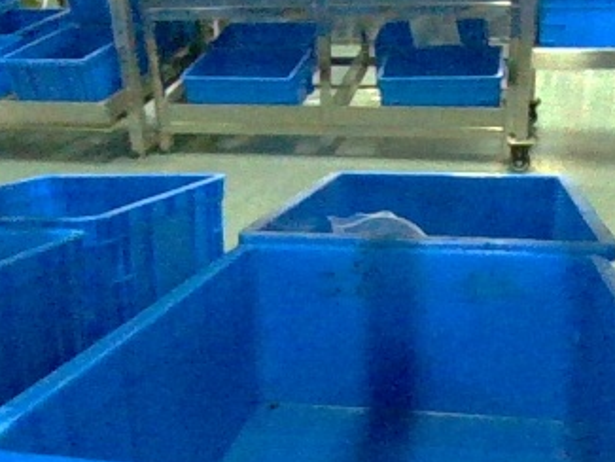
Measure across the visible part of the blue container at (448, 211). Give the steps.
Physical size ≈ 34.2 cm
Opposite edges: (286, 205), (597, 218)
Apparent size = √((597 − 286)² + (218 − 205)²) = 311 px
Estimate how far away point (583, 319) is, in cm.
64.5
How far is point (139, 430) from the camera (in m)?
0.467
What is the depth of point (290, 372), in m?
0.718
